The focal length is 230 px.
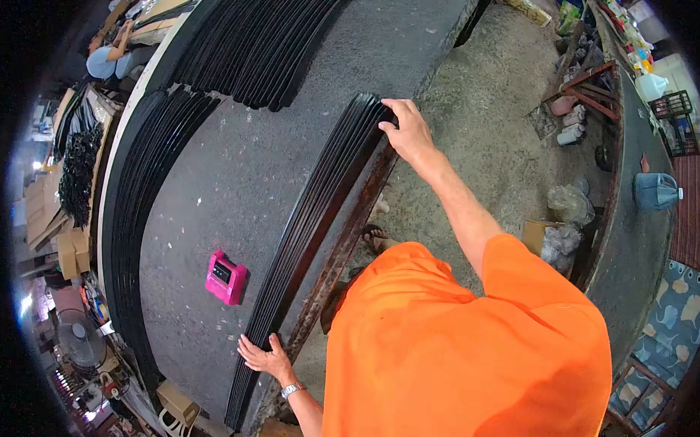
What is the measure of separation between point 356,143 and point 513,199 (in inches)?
49.47

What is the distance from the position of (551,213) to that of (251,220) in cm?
167.9

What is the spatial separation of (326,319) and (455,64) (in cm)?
157.8

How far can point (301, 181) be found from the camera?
18.77 inches

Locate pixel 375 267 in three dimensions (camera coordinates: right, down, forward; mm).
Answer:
(57, 114, 525)

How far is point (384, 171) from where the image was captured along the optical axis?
0.475 metres

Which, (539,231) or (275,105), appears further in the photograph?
(539,231)

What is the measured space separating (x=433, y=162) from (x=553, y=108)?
5.411 feet

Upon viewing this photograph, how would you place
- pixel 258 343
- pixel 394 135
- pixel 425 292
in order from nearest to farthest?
pixel 425 292 → pixel 394 135 → pixel 258 343

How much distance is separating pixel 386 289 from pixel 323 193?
217mm

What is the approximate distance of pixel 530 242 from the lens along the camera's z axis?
3.506 feet

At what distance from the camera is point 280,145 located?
483mm

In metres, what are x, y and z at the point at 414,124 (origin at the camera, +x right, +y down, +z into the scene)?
(0.108, -0.162, 0.364)

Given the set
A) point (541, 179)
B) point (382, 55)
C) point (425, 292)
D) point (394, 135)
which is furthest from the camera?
point (541, 179)

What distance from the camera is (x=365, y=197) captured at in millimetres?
479

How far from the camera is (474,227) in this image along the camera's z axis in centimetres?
33.9

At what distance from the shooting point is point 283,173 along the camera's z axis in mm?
483

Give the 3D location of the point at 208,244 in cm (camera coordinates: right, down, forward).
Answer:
(-37.2, 6.4, 52.3)

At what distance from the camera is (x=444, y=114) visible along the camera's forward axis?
1.189 metres

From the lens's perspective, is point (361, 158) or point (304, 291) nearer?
point (361, 158)

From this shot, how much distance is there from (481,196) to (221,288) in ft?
4.374

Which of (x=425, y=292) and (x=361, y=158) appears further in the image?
(x=361, y=158)

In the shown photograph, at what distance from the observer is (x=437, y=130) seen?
1202mm
